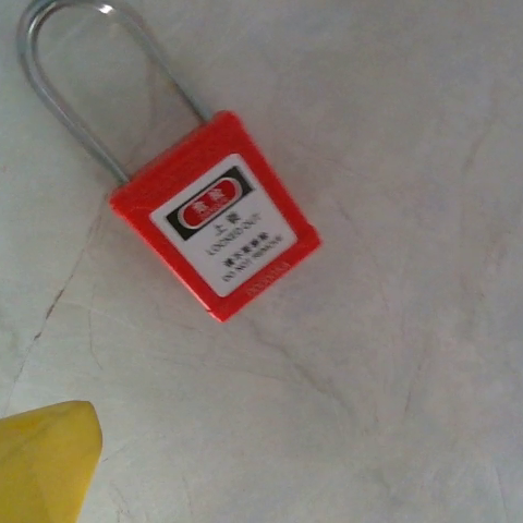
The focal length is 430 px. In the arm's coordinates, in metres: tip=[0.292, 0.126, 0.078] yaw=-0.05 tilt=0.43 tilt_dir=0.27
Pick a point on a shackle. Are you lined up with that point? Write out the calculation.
Shackle: pixel (32, 16)
Where the gripper would land: (240, 313)
Offset right in the picture ≈ -0.046 m
Offset up in the picture ≈ 0.087 m
Picture right, in the arm's axes = (cos(yaw), sin(yaw)) = (cos(-0.05), sin(-0.05)) = (0.999, -0.050)
Picture up, in the arm's axes = (-sin(yaw), cos(yaw)) = (0.050, 0.999)
Move = offset right · picture right + offset up · picture up = -0.046 · (0.999, -0.050) + 0.087 · (0.050, 0.999) = (-0.042, 0.089) m
Goal = tip + move = (0.292, 0.126) + (-0.042, 0.089) = (0.250, 0.215) m
Distance to move = √((-0.042)² + 0.089²) = 0.098 m
Lined up (within 0.02 m)? 0.098 ≥ 0.02, so no
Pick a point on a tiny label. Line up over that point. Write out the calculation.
Tiny label: pixel (223, 222)
Where the gripper would land: (240, 313)
Offset right in the picture ≈ -0.008 m
Offset up in the picture ≈ 0.037 m
Picture right, in the arm's axes = (cos(yaw), sin(yaw)) = (cos(-0.05), sin(-0.05)) = (0.999, -0.050)
Picture up, in the arm's axes = (-sin(yaw), cos(yaw)) = (0.050, 0.999)
Move = offset right · picture right + offset up · picture up = -0.008 · (0.999, -0.050) + 0.037 · (0.050, 0.999) = (-0.006, 0.037) m
Goal = tip + move = (0.292, 0.126) + (-0.006, 0.037) = (0.286, 0.163) m
Distance to move = √((-0.006)² + 0.037²) = 0.037 m
Already lined up (within 0.02 m)? 0.037 ≥ 0.02, so no
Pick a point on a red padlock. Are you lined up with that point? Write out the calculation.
Red padlock: pixel (209, 204)
Where the gripper would land: (240, 313)
Offset right in the picture ≈ -0.011 m
Offset up in the picture ≈ 0.042 m
Picture right, in the arm's axes = (cos(yaw), sin(yaw)) = (cos(-0.05), sin(-0.05)) = (0.999, -0.050)
Picture up, in the arm's axes = (-sin(yaw), cos(yaw)) = (0.050, 0.999)
Move = offset right · picture right + offset up · picture up = -0.011 · (0.999, -0.050) + 0.042 · (0.050, 0.999) = (-0.009, 0.043) m
Goal = tip + move = (0.292, 0.126) + (-0.009, 0.043) = (0.283, 0.169) m
Distance to move = √((-0.009)² + 0.043²) = 0.044 m
Lined up (within 0.02 m)? 0.044 ≥ 0.02, so no
